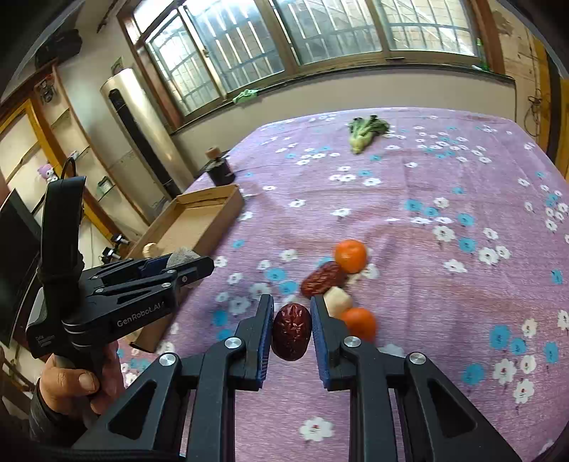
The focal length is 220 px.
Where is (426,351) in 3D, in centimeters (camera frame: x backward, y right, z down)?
(-13.7, 11.1, 8.6)

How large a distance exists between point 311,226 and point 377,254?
96 mm

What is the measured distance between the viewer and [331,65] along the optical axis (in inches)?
39.35

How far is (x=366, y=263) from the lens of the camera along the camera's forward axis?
0.212 meters

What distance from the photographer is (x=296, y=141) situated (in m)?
0.513

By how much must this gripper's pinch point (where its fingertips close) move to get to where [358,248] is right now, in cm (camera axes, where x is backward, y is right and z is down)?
(-7.7, 6.5, -3.3)

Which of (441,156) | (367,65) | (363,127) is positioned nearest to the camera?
(441,156)

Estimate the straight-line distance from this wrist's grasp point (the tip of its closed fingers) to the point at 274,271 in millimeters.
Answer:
124

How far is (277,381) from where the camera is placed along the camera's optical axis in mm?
165

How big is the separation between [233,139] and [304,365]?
1.787 m

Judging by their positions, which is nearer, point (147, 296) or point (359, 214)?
point (147, 296)

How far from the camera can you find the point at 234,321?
224 millimetres

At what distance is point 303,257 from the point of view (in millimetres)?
253

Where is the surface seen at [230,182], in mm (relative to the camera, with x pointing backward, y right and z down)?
(-472, -137, -143)

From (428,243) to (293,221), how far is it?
0.573 feet

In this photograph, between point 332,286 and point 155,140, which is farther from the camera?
point 155,140

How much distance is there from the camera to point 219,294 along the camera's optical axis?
10.11 inches

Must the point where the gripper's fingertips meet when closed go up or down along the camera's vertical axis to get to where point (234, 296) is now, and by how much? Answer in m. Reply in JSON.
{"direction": "down", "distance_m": 0.023}

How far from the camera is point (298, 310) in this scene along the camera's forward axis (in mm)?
115

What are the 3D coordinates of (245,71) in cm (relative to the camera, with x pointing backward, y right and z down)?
(-129.9, -35.1, -136.3)

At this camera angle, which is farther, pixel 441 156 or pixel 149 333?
pixel 441 156

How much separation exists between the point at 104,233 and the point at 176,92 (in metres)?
1.536

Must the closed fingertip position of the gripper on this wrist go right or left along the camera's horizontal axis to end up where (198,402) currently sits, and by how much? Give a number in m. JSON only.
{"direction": "left", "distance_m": 0.027}

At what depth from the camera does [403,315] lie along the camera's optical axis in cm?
16.6

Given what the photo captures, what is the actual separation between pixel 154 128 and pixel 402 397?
2.159 m

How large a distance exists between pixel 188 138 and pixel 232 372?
2213 millimetres

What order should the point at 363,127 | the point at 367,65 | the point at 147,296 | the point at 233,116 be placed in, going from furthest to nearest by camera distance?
the point at 233,116
the point at 367,65
the point at 363,127
the point at 147,296
